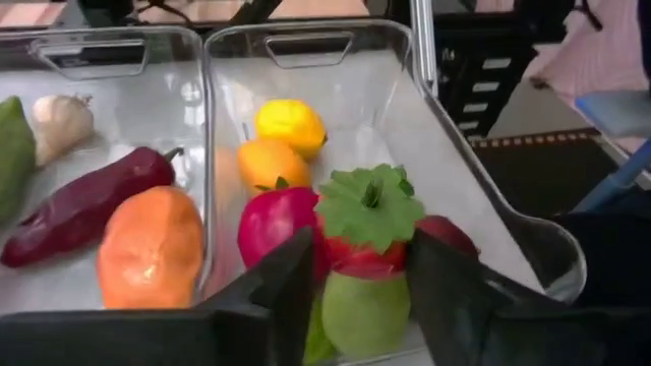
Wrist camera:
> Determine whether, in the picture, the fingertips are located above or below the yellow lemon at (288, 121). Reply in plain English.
In the picture, the fingertips are below the yellow lemon at (288, 121).
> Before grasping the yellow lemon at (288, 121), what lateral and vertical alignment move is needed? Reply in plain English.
In the wrist camera view, aligning the jaws with the yellow lemon at (288, 121) takes a move of 4.5 cm left and 1.2 cm up.
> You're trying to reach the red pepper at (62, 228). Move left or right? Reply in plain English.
To line up with the red pepper at (62, 228), the gripper must shift left.
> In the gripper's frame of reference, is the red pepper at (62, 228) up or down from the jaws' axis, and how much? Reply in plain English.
The gripper's vertical error to the red pepper at (62, 228), expressed in its own frame, is 4.8 cm down.
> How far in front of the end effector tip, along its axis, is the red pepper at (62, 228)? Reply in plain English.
Counting only the direction the gripper points, the red pepper at (62, 228) is ahead of the jaw tips by 10.3 cm.
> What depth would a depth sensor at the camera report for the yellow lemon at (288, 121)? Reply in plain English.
The yellow lemon at (288, 121) lies at roughly 27.8 cm from the camera.
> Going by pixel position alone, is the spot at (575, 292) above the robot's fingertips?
No.
